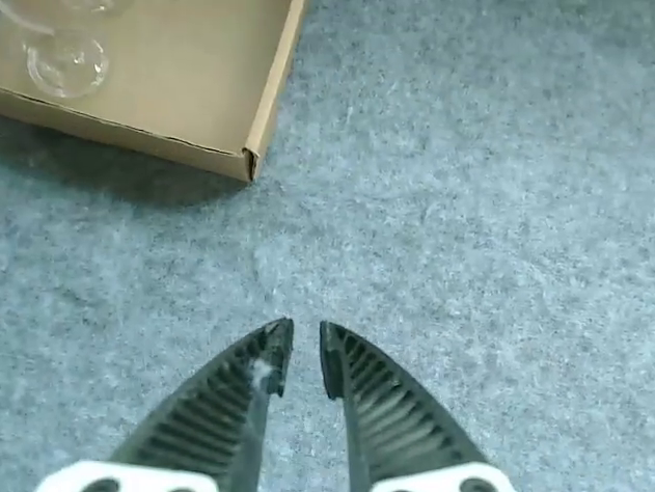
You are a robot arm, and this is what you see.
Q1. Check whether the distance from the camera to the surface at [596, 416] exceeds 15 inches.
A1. Nope.

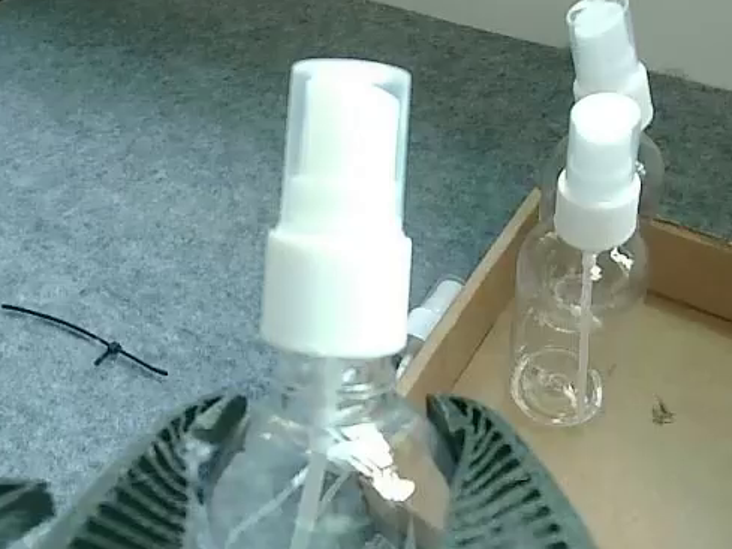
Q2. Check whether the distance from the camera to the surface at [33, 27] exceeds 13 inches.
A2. Yep.

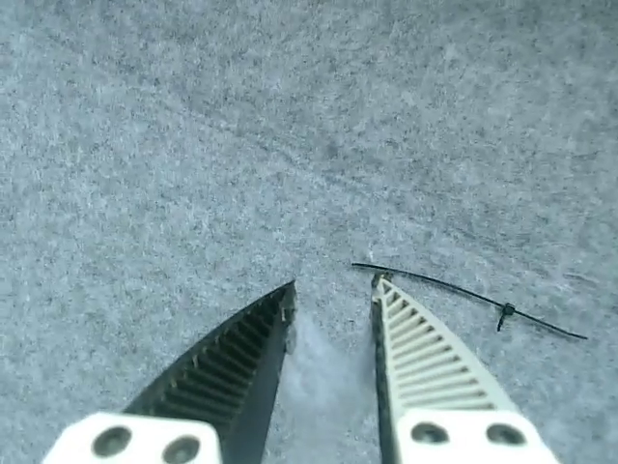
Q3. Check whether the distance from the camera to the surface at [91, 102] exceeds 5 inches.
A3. Yep.

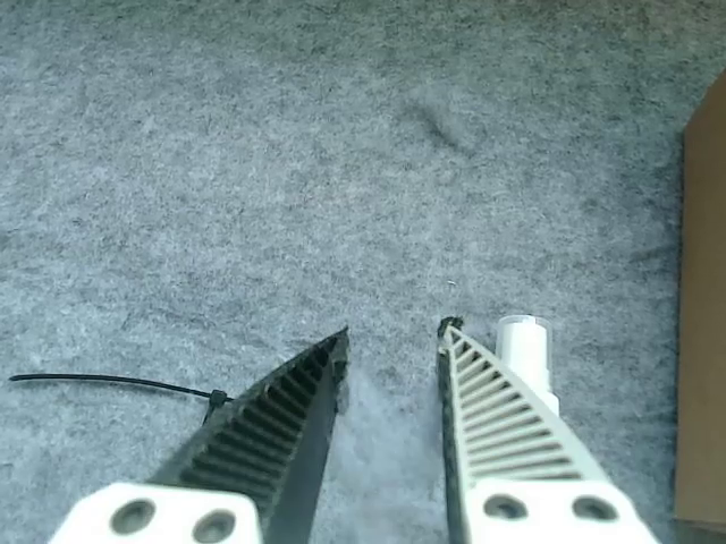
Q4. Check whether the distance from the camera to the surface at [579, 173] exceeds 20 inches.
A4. Nope.

